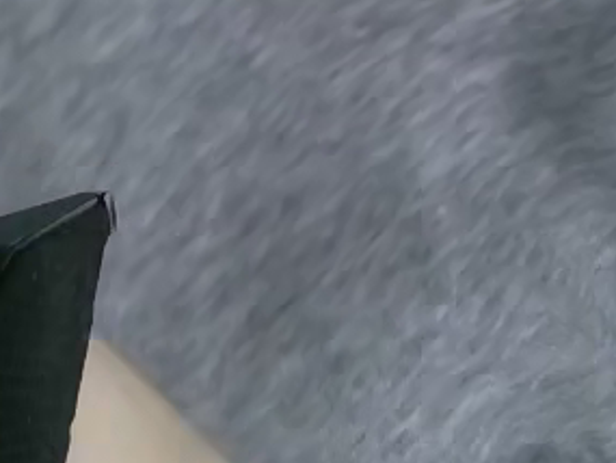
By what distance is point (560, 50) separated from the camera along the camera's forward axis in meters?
0.120

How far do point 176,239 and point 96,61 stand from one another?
0.029 metres

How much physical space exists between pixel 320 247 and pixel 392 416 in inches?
1.22

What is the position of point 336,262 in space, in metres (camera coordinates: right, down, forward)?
(0.004, 0.005, 0.137)

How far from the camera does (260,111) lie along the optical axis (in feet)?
0.416

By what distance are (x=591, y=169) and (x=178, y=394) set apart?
0.074 m

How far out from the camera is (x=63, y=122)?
0.400ft

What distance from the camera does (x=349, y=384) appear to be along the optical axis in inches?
5.55

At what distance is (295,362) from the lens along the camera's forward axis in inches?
5.48

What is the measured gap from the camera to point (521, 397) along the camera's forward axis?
14.5 cm

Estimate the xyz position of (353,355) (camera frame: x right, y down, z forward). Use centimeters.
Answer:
(0.7, 2.0, 13.9)

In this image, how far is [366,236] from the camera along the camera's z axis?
0.136m

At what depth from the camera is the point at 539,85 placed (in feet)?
0.408

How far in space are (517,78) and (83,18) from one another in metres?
0.063

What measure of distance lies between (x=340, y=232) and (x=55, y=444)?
0.195 ft

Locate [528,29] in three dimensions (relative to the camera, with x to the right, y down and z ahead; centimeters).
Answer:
(3.1, -2.9, 12.0)

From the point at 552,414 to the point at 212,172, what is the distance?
70 mm

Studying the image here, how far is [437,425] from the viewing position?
14.6cm
